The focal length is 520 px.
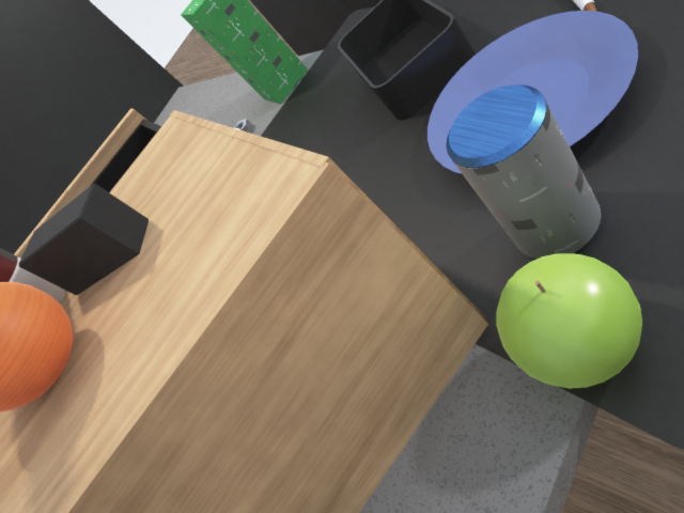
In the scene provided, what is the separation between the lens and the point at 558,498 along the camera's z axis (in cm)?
32.0

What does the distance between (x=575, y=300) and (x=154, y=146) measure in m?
0.373

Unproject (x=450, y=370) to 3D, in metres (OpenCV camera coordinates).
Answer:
(0.081, 0.085, 0.386)

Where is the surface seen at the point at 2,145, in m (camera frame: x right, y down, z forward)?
(-0.681, -0.222, 1.044)

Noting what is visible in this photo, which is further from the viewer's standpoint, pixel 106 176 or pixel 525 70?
pixel 106 176

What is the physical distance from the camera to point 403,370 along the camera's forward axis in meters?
0.357

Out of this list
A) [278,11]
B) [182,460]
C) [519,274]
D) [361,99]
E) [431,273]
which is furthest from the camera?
[278,11]

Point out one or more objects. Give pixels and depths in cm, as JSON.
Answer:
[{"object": "box", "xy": [247, 45], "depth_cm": 78.1}, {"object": "bin", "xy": [398, 44], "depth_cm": 69.9}, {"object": "block", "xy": [84, 241], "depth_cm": 35.0}, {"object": "can", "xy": [525, 171], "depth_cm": 31.7}]

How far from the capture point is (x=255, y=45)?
788 millimetres

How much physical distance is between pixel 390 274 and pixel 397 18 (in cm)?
50.3

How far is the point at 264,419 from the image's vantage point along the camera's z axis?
0.992ft

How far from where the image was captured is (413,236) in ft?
1.621

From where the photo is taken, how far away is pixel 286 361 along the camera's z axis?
298 millimetres

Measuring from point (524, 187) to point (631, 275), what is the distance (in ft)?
0.324

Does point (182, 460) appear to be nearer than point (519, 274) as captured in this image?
Yes

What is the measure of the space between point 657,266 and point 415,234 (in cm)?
20.8

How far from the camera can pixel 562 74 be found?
478 millimetres

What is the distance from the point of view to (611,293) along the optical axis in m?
0.285
